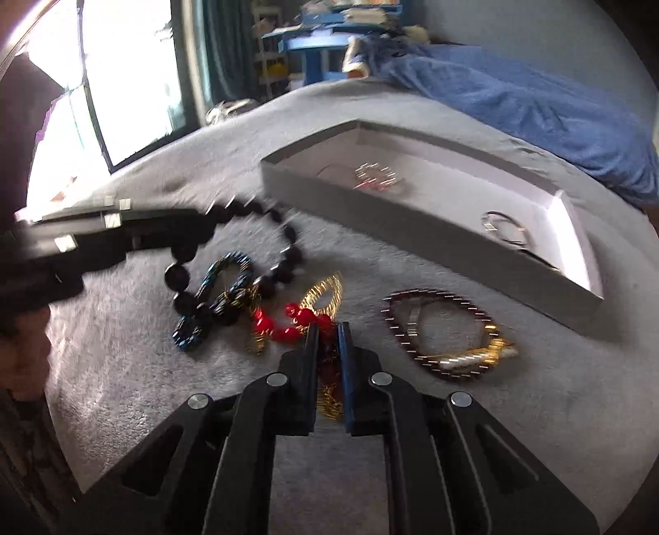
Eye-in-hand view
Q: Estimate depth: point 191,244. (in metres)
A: 0.106m.
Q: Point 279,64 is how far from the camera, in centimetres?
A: 160.8cm.
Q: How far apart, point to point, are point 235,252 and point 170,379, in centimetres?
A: 10.0cm.
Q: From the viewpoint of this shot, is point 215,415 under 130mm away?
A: Yes.
